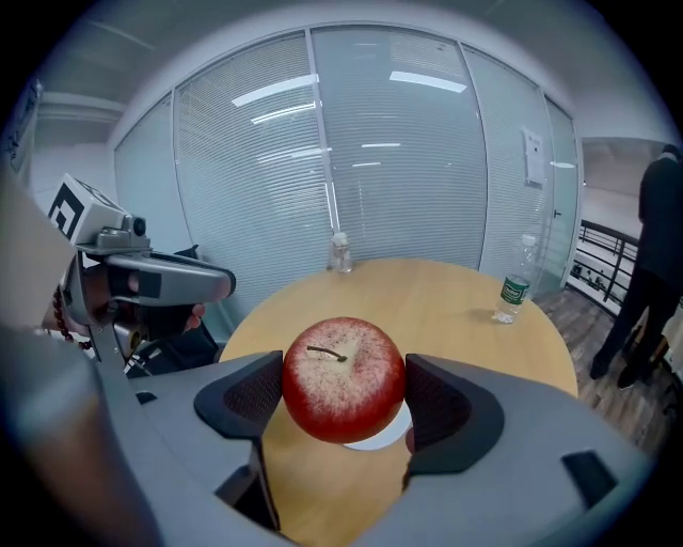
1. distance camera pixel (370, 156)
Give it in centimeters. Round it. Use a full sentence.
Seen from the camera, pixel (370, 156) lies at a depth of 75 centimeters.
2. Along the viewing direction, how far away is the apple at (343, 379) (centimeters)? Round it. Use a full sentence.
Looking through the camera, the apple at (343, 379) is about 6 centimeters away.
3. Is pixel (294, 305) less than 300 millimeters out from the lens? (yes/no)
No
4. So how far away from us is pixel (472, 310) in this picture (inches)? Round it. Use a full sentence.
In camera coordinates, pixel (472, 310) has a depth of 15 inches.
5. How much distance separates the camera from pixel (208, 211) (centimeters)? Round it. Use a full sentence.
Relative to the camera, pixel (208, 211) sits at a depth of 83 centimeters.
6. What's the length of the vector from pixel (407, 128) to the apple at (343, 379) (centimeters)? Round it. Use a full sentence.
The vector from pixel (407, 128) to the apple at (343, 379) has a length of 111 centimeters.
